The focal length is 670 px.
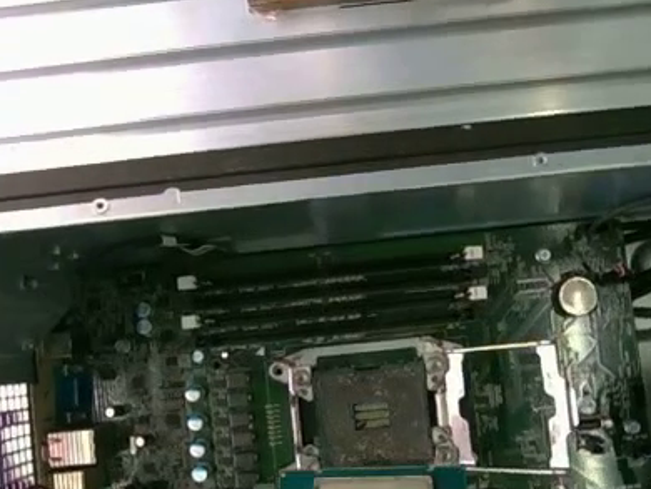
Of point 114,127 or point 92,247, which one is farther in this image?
point 114,127

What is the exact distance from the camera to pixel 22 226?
21.0 cm

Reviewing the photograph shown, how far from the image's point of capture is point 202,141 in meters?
0.390

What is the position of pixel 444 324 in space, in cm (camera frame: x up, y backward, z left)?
(-4.2, -34.5, -6.3)

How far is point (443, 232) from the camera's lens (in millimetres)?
352

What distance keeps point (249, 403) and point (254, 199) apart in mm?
167

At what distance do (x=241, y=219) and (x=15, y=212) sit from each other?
101 mm

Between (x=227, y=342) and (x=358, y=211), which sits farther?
(x=227, y=342)

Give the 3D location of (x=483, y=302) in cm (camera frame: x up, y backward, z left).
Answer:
(-3.1, -34.5, -8.3)

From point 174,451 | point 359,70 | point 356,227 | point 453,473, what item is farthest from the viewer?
point 359,70

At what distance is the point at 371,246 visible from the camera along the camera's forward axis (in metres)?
0.354

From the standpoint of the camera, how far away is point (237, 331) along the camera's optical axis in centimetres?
34.7

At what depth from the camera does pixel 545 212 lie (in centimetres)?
33.1

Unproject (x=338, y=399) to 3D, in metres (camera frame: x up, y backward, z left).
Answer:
(-0.081, -0.339, -0.007)

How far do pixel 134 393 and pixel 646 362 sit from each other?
0.909 feet

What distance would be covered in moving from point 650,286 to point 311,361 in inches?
7.42

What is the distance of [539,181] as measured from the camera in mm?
214

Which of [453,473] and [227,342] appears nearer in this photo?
[453,473]

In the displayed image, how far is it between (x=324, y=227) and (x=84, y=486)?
172 mm

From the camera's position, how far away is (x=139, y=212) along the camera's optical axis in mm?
209

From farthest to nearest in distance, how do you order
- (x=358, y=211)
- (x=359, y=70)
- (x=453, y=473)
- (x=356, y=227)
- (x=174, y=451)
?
1. (x=359, y=70)
2. (x=174, y=451)
3. (x=356, y=227)
4. (x=358, y=211)
5. (x=453, y=473)

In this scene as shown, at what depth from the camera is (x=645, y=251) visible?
0.366 metres

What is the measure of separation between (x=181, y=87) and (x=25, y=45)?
0.097 meters
